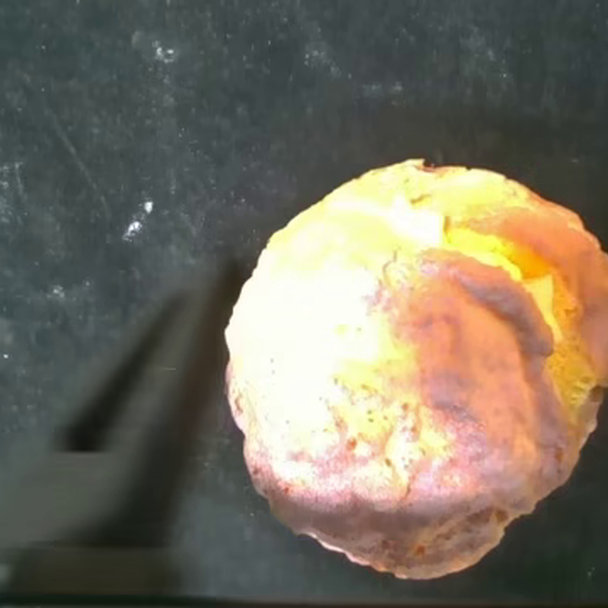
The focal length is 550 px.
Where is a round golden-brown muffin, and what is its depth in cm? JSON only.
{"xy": [424, 340], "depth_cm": 7.5}
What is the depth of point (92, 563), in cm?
6.7
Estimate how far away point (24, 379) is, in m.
0.14
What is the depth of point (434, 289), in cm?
7.7
